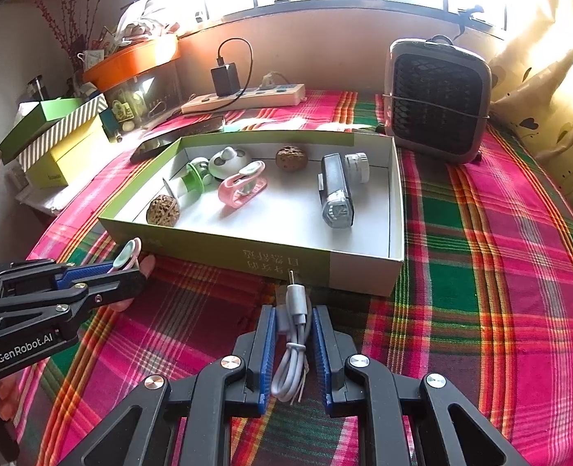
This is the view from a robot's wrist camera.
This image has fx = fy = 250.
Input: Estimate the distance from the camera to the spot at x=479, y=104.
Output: 0.169 m
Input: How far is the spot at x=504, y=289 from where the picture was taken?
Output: 0.125 m
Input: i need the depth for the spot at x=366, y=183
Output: 0.214 m
